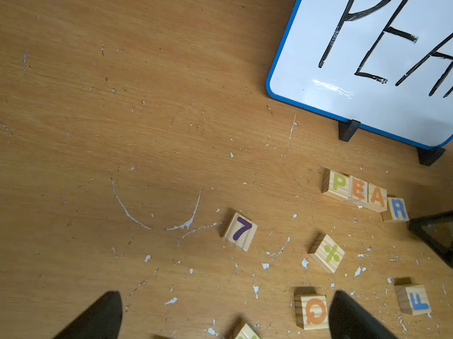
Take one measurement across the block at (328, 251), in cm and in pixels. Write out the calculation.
Real span ≈ 3.2 cm
Edges: (318, 263), (336, 244)
Apparent span = √((336 − 318)² + (263 − 244)²) = 26 px
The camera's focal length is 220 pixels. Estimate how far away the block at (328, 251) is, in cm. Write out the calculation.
Distance = focal length × real span / apparent span = 220 × 3.2 / 26 = 27.1 cm
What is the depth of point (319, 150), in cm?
31.5
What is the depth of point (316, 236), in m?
0.27
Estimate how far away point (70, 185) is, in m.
0.22
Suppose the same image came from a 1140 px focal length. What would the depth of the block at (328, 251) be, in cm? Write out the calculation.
Distance = focal length × real span / apparent span = 1140 × 3.2 / 26 = 140.3 cm
